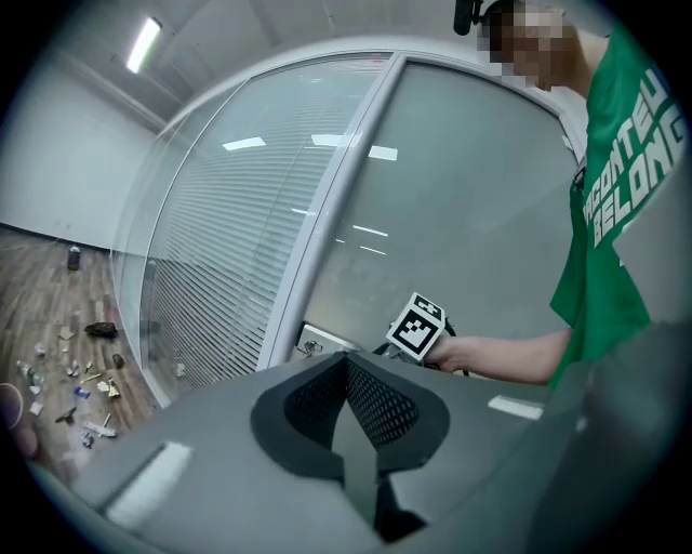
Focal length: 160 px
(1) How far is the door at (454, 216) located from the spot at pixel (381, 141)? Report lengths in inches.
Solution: Around 11.8 inches.
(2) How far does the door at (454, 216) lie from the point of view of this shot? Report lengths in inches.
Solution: Around 13.0 inches.
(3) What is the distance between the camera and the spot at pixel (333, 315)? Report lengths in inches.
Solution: Around 14.6 inches.
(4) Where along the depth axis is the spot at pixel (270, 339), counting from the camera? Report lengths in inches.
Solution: Around 13.7 inches.
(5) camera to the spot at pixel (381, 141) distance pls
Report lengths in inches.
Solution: Around 15.4 inches.
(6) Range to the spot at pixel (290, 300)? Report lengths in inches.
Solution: Around 13.6 inches.
